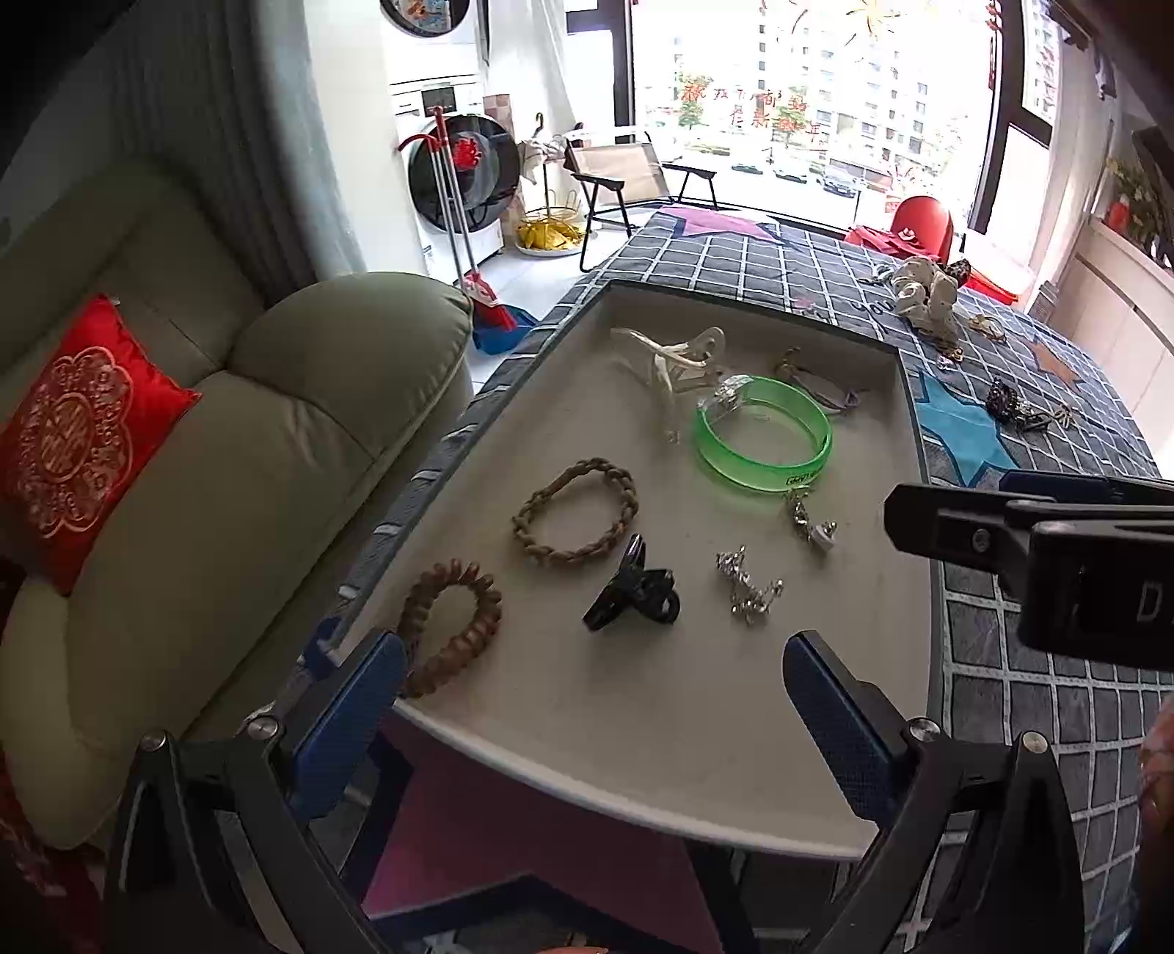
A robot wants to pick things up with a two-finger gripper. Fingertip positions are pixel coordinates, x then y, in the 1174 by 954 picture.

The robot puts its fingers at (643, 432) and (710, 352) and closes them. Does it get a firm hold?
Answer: Yes

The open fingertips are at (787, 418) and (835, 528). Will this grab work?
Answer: No

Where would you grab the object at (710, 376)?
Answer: [[638, 423], [749, 365]]

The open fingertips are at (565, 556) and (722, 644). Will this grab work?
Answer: Yes

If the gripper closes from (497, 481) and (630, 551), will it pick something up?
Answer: No

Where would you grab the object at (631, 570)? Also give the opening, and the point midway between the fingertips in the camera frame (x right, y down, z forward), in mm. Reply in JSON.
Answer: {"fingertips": [[588, 574], [697, 625]], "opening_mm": 49, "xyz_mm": [20, 38, 176]}

